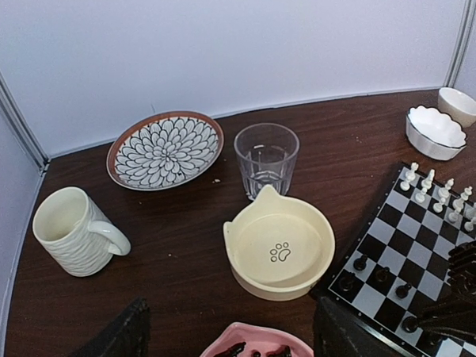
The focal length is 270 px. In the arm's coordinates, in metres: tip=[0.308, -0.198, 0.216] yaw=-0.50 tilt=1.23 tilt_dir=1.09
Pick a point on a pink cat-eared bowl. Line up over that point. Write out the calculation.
Pink cat-eared bowl: at (264, 340)
Where the gripper would land: below the picture
Gap right in the picture ≈ 0.020 m
Gap up in the picture ≈ 0.022 m
Picture right, in the arm's axes = (cos(yaw), sin(yaw)) = (cos(-0.50), sin(-0.50)) = (0.878, -0.479)
Picture up, in the arm's axes = (-sin(yaw), cos(yaw)) = (0.479, 0.878)
Move = gap right · picture right + gap up · picture up = 0.020 · (0.878, -0.479) + 0.022 · (0.479, 0.878) = (0.028, 0.010) m
Goal = tip + move = (0.308, -0.198) + (0.028, 0.010) = (0.336, -0.188) m
Distance to move = √(0.028² + 0.010²) = 0.030 m
Lined up already (within 0.02 m)? 0.030 ≥ 0.02, so no
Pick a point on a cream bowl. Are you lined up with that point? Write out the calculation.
Cream bowl: at (279, 241)
Where the gripper would land: below the picture
Gap right in the picture ≈ 0.047 m
Gap up in the picture ≈ 0.146 m
Picture right, in the arm's axes = (cos(yaw), sin(yaw)) = (cos(-0.50), sin(-0.50)) = (0.878, -0.479)
Picture up, in the arm's axes = (-sin(yaw), cos(yaw)) = (0.479, 0.878)
Move = gap right · picture right + gap up · picture up = 0.047 · (0.878, -0.479) + 0.146 · (0.479, 0.878) = (0.111, 0.106) m
Goal = tip + move = (0.308, -0.198) + (0.111, 0.106) = (0.419, -0.092) m
Distance to move = √(0.111² + 0.106²) = 0.153 m
Lined up (within 0.02 m)? 0.153 ≥ 0.02, so no
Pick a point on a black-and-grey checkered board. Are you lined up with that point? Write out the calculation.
Black-and-grey checkered board: at (409, 238)
Where the gripper would land: below the picture
Gap right in the picture ≈ 0.225 m
Gap up in the picture ≈ 0.124 m
Picture right, in the arm's axes = (cos(yaw), sin(yaw)) = (cos(-0.50), sin(-0.50)) = (0.878, -0.479)
Picture up, in the arm's axes = (-sin(yaw), cos(yaw)) = (0.479, 0.878)
Move = gap right · picture right + gap up · picture up = 0.225 · (0.878, -0.479) + 0.124 · (0.479, 0.878) = (0.257, 0.001) m
Goal = tip + move = (0.308, -0.198) + (0.257, 0.001) = (0.565, -0.197) m
Distance to move = √(0.257² + 0.001²) = 0.257 m
Lined up (within 0.02 m)? 0.257 ≥ 0.02, so no
